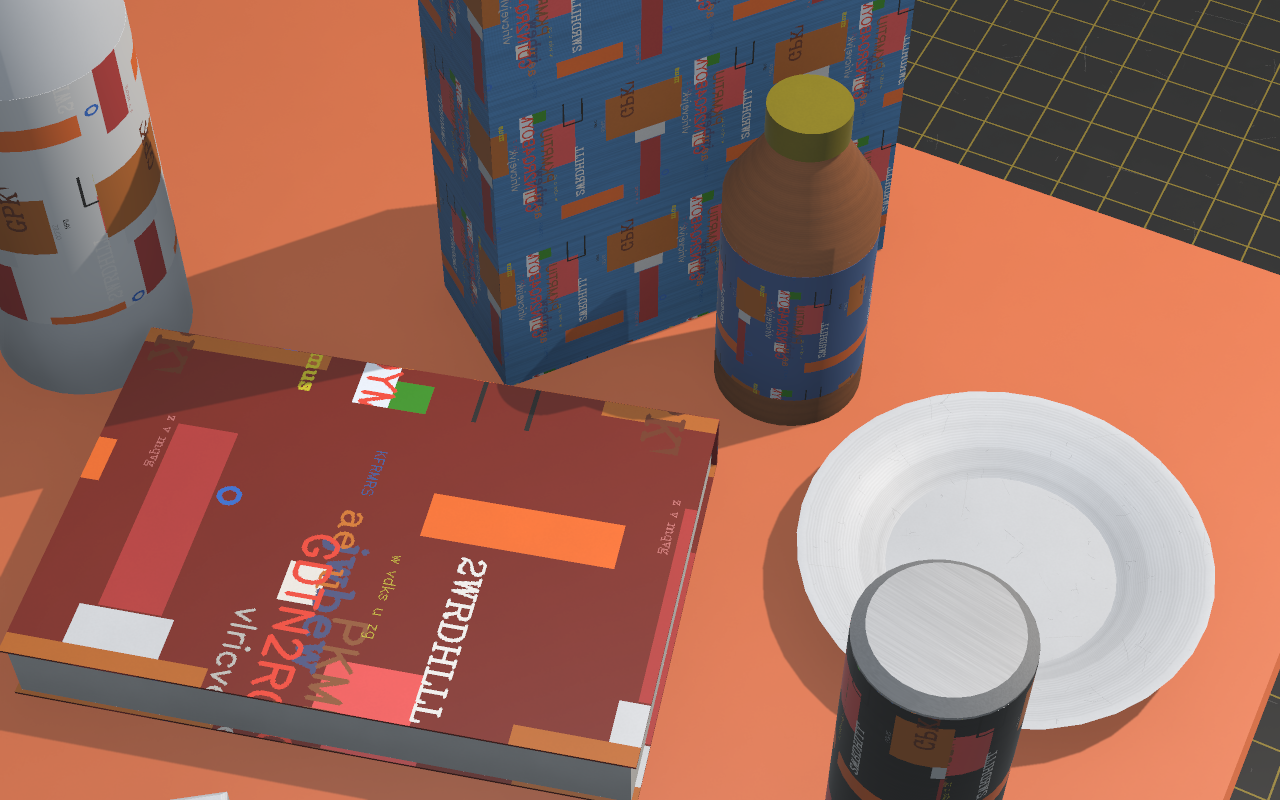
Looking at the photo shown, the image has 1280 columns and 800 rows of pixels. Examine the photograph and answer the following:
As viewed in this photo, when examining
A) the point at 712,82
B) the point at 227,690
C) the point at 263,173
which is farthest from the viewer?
the point at 263,173

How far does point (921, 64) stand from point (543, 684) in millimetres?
1273

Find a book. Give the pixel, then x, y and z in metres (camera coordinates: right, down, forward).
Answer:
(375, 564), at (-0.091, 0.057, 0.745)

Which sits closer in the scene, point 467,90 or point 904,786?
point 904,786

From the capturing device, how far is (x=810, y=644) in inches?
29.78

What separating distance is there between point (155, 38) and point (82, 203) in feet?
0.738

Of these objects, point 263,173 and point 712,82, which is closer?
point 712,82

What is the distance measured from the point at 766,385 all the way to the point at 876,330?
6.9 cm

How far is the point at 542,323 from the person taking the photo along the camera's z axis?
0.812 meters

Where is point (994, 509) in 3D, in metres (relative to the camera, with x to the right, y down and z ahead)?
(0.129, 0.040, 0.790)

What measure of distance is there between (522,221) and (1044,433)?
0.686 ft

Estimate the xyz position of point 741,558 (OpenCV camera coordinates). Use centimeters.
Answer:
(3.7, 5.7, 78.0)

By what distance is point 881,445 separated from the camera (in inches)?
31.38

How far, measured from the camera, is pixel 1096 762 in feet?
2.384

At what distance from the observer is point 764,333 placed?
783 millimetres

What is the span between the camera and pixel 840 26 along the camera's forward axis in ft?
2.532

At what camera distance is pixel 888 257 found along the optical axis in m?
0.877

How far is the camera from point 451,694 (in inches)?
28.01
